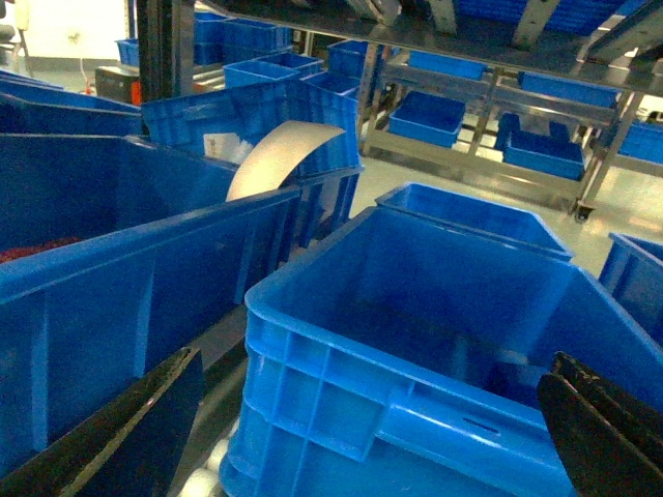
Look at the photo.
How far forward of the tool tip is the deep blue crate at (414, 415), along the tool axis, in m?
I'd say 0.082 m.

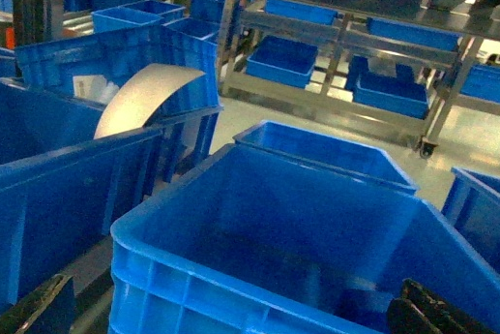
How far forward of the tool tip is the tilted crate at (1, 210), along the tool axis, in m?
I'd say 0.213 m.

